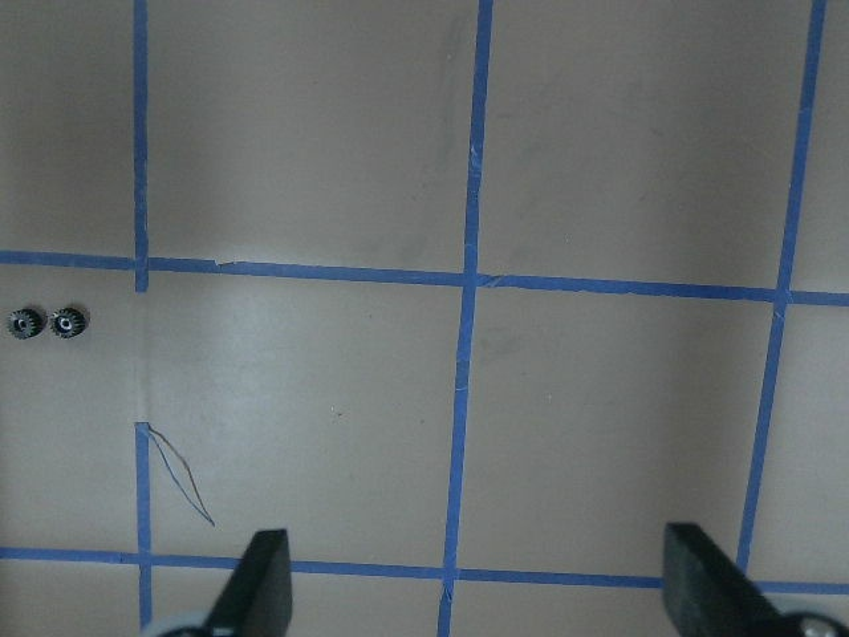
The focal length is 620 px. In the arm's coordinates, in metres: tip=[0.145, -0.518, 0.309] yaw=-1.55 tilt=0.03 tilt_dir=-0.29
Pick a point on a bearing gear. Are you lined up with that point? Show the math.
Bearing gear: pixel (69, 324)
Spot straight below the gripper: (441, 358)
Offset right in the picture ≈ -0.278 m
Offset up in the picture ≈ 0.033 m
Picture right, in the arm's axes = (cos(yaw), sin(yaw)) = (cos(-1.55), sin(-1.55)) = (0.021, -1.000)
Picture up, in the arm's axes = (-sin(yaw), cos(yaw)) = (1.000, 0.021)
Move = offset right × picture right + offset up × picture up = -0.278 × (0.021, -1.000) + 0.033 × (1.000, 0.021) = (0.027, 0.279) m
New position = tip + move = (0.145, -0.518) + (0.027, 0.279) = (0.172, -0.239) m
Distance to move = √(0.027² + 0.279²) = 0.280 m
Lined up (within 0.02 m)? 0.280 ≥ 0.02, so no
